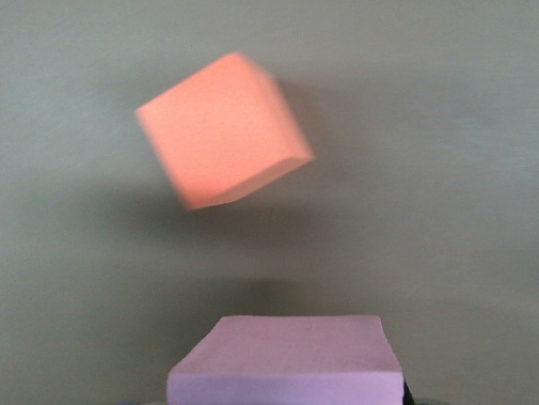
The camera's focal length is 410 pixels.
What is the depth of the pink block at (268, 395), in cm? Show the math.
Actual size ≈ 6.4 cm
Edges: (168, 395), (402, 395)
Size in pixels = 402 − 168 = 234 px
Distance = focal length × actual size ÷ size in pixels = 410 × 6.4 ÷ 234 = 11.2 cm
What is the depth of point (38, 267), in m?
0.300
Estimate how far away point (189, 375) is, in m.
0.111
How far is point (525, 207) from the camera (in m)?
0.246
